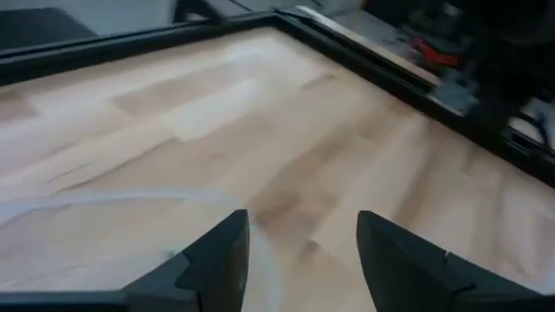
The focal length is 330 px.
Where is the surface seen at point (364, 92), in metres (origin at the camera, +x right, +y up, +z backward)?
(0.125, 0.091, -0.476)

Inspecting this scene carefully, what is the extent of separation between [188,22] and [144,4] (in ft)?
8.766

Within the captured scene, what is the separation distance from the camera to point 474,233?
0.314 meters

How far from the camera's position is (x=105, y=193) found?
228 millimetres

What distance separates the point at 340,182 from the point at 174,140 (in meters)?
0.157

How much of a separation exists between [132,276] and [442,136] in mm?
415

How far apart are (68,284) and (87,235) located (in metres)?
0.032

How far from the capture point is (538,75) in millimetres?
396

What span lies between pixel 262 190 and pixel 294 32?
364 millimetres

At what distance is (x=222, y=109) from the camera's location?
0.341 m

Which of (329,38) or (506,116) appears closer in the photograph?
(506,116)

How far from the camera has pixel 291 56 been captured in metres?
0.493

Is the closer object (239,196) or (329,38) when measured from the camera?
(239,196)

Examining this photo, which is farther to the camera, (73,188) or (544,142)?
(544,142)

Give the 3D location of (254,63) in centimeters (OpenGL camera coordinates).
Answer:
(-3.1, 12.3, -44.0)

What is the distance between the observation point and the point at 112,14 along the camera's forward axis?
7.903 ft

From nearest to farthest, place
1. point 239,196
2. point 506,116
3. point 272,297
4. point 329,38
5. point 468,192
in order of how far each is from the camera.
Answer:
1. point 272,297
2. point 239,196
3. point 468,192
4. point 506,116
5. point 329,38

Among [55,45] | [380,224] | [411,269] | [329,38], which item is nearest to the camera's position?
[411,269]

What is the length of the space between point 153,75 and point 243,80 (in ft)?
0.337

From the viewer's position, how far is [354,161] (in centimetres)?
34.4

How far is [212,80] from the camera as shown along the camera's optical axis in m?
0.380

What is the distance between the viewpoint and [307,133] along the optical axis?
356mm

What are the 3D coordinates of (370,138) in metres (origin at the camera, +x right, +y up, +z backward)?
(0.110, 0.020, -0.388)
